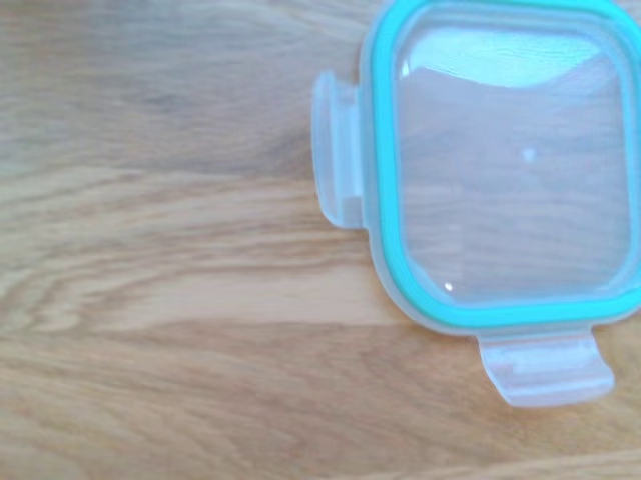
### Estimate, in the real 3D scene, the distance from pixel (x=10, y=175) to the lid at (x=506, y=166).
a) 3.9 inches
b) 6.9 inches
b) 6.9 inches

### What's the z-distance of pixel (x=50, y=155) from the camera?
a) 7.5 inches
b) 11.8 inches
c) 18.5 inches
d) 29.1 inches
a) 7.5 inches

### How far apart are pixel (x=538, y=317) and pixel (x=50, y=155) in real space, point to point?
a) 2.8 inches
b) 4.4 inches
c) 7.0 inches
c) 7.0 inches

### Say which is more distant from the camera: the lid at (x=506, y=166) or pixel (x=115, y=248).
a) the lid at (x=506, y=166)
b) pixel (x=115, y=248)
a) the lid at (x=506, y=166)

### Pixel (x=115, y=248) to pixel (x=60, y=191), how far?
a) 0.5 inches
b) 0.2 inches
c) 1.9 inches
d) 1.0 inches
d) 1.0 inches

